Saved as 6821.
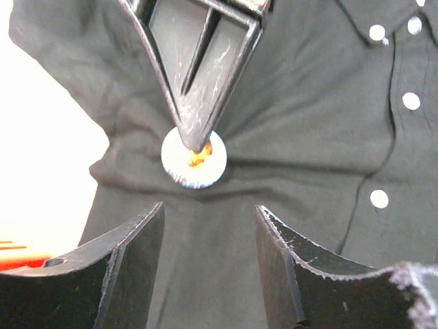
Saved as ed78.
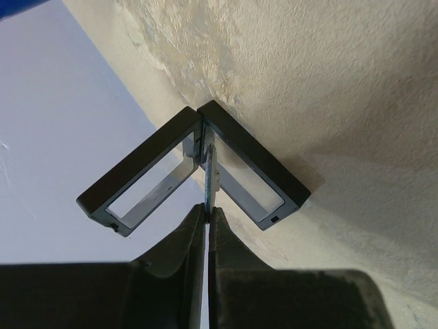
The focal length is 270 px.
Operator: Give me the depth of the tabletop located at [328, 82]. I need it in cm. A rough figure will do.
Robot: 8
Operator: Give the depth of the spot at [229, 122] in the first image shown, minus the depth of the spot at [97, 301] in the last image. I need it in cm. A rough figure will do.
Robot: 19
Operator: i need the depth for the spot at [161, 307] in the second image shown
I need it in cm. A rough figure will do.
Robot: 5
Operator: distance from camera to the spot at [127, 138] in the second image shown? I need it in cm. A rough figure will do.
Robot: 29
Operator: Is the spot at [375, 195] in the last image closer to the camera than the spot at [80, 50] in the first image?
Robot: yes
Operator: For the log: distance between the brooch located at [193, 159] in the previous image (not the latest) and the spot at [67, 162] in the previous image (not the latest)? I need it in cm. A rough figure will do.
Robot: 14
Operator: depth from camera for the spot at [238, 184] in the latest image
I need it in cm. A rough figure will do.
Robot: 18
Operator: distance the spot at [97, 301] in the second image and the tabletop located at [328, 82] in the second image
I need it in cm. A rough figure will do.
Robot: 8
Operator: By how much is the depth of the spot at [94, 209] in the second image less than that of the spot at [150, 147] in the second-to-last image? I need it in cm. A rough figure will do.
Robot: 12
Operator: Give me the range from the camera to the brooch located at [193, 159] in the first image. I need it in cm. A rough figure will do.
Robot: 18
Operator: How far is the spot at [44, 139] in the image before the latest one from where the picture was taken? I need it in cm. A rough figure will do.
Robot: 25
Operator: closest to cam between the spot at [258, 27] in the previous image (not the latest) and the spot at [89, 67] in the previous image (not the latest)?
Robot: spot at [258, 27] in the previous image (not the latest)
